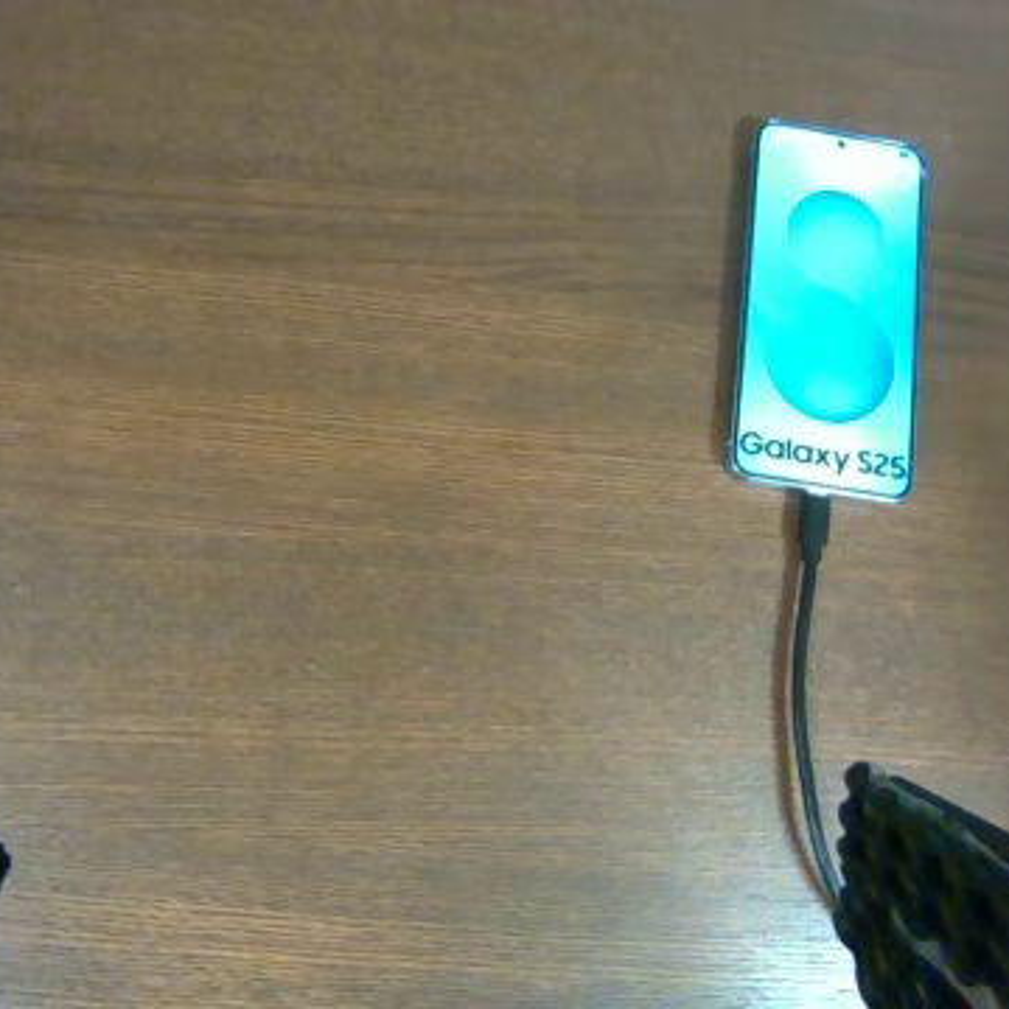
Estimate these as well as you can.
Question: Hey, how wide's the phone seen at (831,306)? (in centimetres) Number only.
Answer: 6.9

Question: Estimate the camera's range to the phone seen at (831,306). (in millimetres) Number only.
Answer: 344

